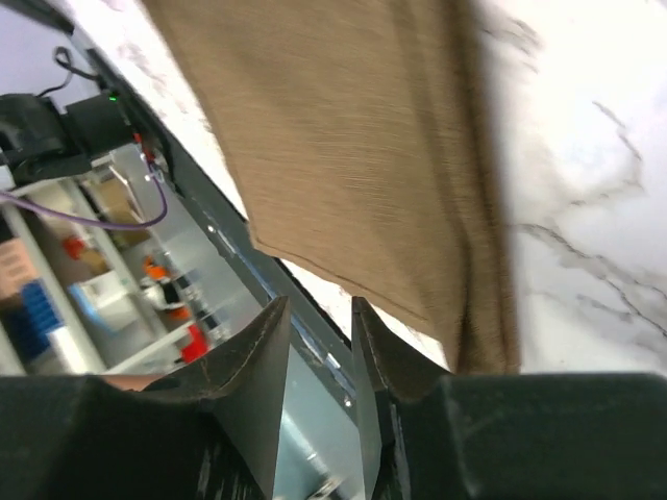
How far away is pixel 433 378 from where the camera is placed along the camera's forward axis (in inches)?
2.99

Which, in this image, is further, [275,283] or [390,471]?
[275,283]

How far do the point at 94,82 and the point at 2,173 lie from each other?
19.3cm

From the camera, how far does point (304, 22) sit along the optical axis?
0.160 m

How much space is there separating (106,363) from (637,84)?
246.4cm

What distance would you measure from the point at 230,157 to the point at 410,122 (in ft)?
0.626

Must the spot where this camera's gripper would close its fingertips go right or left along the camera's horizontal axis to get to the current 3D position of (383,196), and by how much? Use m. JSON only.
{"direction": "right", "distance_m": 0.026}

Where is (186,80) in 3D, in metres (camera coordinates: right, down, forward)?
(-0.107, -0.122, 0.288)

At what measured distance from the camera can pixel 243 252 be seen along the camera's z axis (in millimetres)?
429

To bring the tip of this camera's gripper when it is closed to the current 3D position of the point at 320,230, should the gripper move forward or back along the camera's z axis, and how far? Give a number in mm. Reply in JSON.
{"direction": "forward", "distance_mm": 98}

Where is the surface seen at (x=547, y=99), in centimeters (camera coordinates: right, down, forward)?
(5.5, -4.0, 10.6)

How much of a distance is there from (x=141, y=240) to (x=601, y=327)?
9.000 feet

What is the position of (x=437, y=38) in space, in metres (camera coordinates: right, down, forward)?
(0.027, -0.058, 0.110)

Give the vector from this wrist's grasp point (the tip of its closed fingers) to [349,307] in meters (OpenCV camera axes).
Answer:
(0.015, 0.018, 0.131)

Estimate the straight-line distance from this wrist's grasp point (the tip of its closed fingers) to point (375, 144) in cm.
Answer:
6.9

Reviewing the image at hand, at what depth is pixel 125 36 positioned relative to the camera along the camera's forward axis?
1.217ft

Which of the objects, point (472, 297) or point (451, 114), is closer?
point (451, 114)

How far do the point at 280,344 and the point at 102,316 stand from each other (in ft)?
7.726

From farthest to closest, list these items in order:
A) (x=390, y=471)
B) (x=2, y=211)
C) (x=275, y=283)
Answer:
(x=2, y=211) > (x=275, y=283) > (x=390, y=471)

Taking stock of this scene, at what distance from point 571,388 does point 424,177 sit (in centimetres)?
12.6

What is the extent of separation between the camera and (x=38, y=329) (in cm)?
215.5

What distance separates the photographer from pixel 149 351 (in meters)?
2.019

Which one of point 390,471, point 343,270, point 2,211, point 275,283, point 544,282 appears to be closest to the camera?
point 390,471

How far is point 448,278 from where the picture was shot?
0.156 meters

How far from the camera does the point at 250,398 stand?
0.295ft

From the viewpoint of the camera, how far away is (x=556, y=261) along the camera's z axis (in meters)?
0.129

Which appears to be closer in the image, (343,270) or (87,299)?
(343,270)
